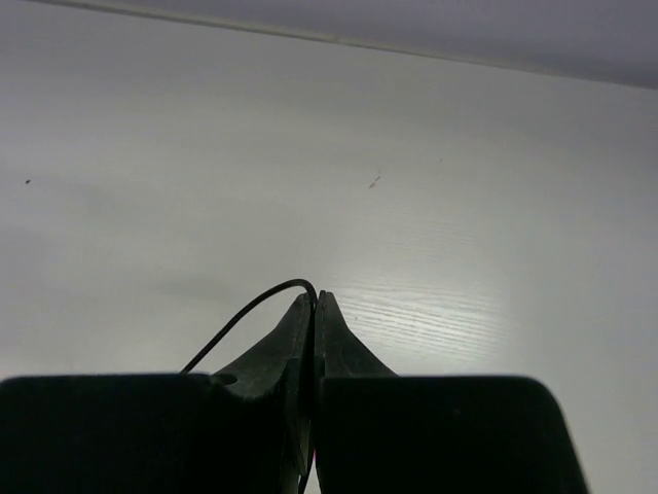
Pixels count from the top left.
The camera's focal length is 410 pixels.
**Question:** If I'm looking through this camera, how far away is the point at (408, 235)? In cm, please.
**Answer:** 41.5

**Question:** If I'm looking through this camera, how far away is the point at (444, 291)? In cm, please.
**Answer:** 39.4

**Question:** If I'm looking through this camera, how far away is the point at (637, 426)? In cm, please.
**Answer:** 35.4

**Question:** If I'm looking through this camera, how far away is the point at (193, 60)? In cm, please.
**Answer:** 49.3

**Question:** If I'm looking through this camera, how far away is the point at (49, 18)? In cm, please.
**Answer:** 51.4

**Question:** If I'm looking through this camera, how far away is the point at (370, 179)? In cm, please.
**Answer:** 43.7

